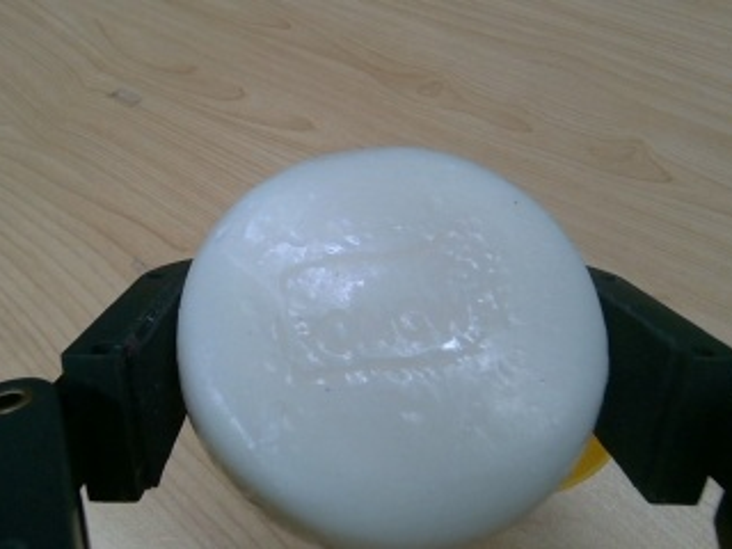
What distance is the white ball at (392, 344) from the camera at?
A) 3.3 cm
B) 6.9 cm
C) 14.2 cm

B

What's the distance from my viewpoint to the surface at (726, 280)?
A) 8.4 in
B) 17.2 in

A

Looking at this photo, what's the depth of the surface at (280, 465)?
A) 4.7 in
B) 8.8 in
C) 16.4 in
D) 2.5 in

D

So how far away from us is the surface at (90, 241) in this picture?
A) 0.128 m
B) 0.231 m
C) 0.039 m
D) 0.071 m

B

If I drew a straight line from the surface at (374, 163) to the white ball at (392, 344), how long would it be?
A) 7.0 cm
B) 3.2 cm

B

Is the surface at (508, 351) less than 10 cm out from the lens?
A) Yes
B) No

A

